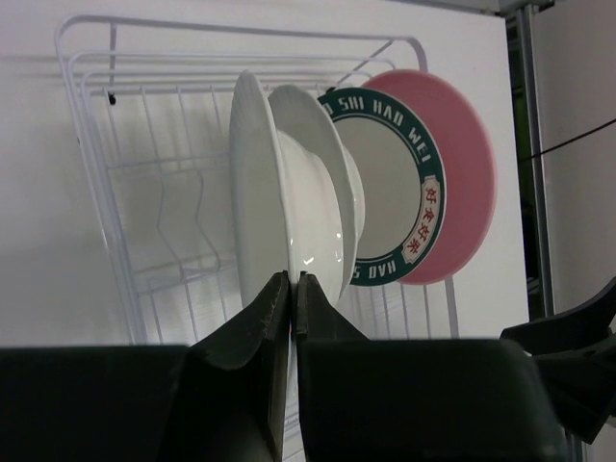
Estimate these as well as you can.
camera depth of the point at <194, 295>	37 cm.
distance camera to the point at <18, 272>	29 cm.
the point at <330, 319> camera range	9 cm.
range to the point at <570, 305>	83 cm.
